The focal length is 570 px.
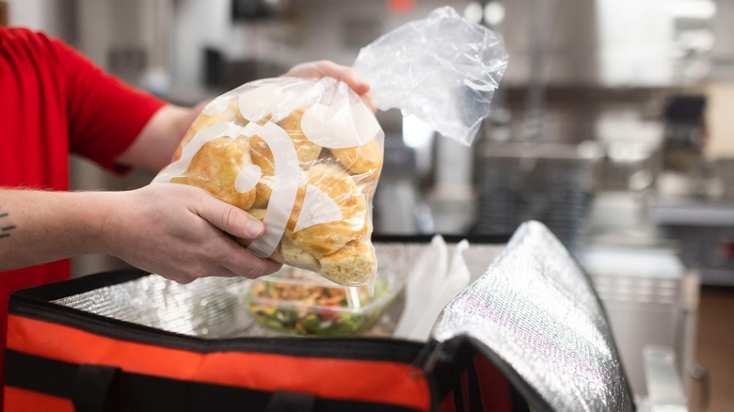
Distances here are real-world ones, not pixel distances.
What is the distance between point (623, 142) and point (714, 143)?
2.00 feet

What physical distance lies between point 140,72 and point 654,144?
357 centimetres

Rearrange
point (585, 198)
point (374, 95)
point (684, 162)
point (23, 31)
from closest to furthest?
point (374, 95)
point (23, 31)
point (585, 198)
point (684, 162)

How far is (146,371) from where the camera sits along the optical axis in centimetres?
50

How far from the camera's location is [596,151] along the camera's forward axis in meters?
4.33

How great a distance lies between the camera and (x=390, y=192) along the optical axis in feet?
12.2

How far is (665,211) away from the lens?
12.1 feet

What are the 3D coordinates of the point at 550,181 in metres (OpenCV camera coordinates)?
(0.70, -0.10, 2.19)

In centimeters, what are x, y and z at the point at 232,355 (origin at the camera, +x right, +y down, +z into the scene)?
(-11, 12, 48)

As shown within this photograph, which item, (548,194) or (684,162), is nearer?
(548,194)

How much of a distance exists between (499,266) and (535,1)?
12.6ft

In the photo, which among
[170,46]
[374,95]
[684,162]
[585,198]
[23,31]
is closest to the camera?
[374,95]

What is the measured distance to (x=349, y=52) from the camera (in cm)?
486

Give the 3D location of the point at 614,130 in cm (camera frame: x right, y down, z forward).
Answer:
(190, -58, 442)

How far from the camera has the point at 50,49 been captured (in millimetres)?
979

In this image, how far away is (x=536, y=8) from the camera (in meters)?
4.06

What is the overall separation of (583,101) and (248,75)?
2.54 meters

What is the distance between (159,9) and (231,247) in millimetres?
2355

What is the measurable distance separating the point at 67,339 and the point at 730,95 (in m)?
4.72

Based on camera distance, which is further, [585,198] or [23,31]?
[585,198]

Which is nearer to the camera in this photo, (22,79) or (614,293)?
(22,79)

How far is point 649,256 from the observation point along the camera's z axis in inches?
62.5

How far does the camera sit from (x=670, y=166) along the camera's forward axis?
4.13 metres
